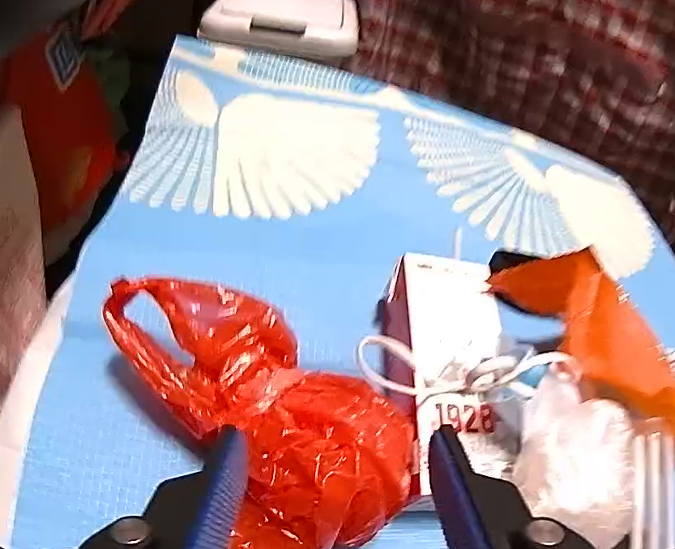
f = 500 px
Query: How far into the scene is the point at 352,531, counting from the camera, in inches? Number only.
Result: 6.3
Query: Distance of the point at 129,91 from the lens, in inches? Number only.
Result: 28.3
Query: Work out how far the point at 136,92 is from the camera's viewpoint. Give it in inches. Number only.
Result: 28.8
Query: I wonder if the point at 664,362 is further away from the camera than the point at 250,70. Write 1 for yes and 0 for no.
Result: 0
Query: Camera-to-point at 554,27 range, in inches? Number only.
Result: 24.3
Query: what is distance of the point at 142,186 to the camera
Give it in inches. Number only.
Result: 12.3
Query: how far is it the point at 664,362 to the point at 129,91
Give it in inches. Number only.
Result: 31.1
